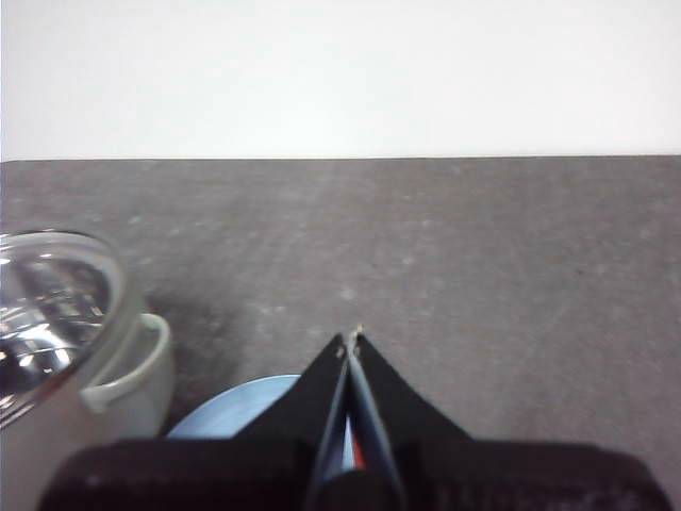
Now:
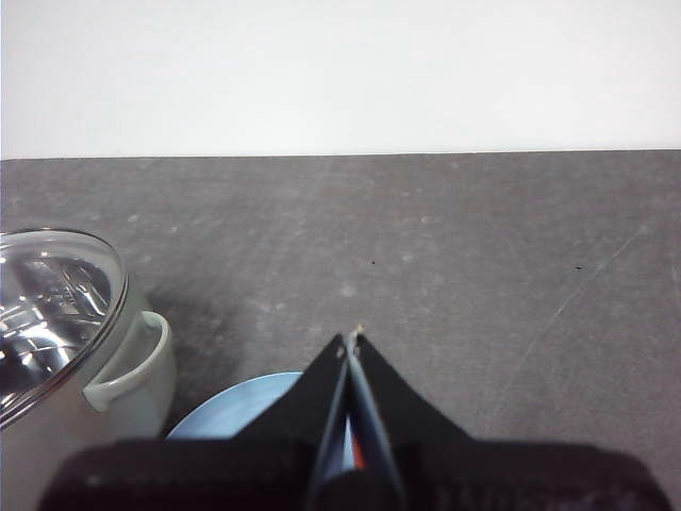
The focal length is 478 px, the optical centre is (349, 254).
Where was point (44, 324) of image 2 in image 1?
[44, 325]
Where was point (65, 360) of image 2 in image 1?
[65, 361]
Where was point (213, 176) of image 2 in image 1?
[215, 178]
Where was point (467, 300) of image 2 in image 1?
[467, 304]
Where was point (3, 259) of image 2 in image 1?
[5, 260]
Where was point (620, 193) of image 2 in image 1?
[621, 197]
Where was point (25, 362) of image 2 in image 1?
[23, 363]
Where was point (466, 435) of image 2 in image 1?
on the gripper
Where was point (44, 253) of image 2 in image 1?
[45, 255]
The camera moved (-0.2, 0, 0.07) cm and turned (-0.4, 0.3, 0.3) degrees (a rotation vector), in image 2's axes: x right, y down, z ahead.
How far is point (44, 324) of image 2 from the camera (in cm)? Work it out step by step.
Match in image 1: (44, 325)
Lens distortion: small
With the camera's turn undone = (44, 325) rotated by (0.4, -0.3, -0.3) degrees = (41, 323)
Parallax in x = 41 - 44 = -3 px, too small to triangulate
Estimated depth ~ 44.0 cm
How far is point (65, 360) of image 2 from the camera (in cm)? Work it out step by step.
Match in image 1: (65, 361)
Lens distortion: small
With the camera's turn undone = (65, 361) rotated by (0.4, -0.3, -0.3) degrees = (63, 359)
Parallax in x = 63 - 65 = -2 px, too small to triangulate
Estimated depth ~ 44.7 cm
